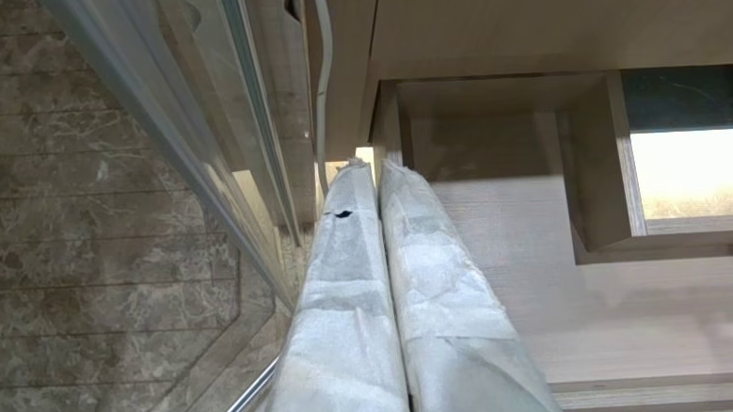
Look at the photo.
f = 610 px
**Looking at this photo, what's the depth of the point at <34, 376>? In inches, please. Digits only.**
35.0

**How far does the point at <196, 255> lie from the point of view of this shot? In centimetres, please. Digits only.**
96.4

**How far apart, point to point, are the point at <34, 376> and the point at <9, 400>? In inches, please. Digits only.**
1.9

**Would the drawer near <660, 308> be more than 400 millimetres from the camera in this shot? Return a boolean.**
True

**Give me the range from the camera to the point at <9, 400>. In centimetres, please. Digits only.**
87.8

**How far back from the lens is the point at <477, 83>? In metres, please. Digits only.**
0.695

